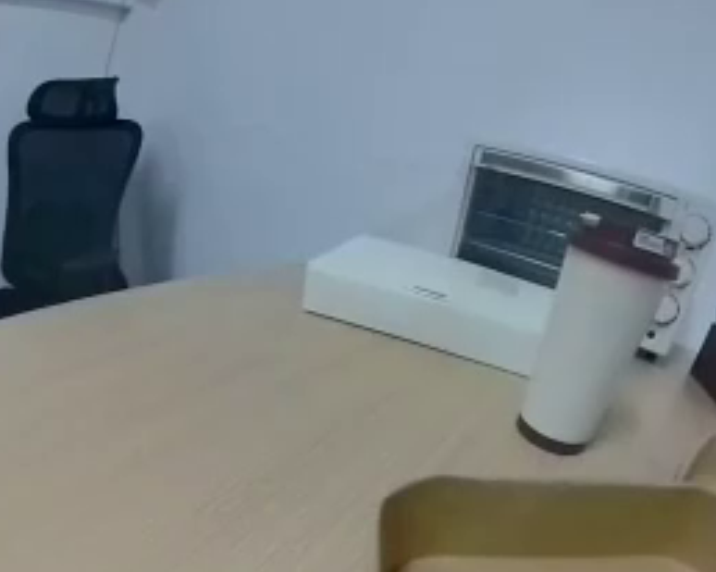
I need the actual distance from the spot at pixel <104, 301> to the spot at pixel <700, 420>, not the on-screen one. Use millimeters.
752 millimeters

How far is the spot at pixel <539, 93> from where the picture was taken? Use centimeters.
86.1 centimeters

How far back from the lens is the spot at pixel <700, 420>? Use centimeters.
40.1 centimeters

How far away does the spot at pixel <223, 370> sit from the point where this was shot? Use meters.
0.366 meters

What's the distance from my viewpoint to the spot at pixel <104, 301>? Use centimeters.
48.0 centimeters

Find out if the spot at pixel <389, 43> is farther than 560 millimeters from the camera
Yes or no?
Yes

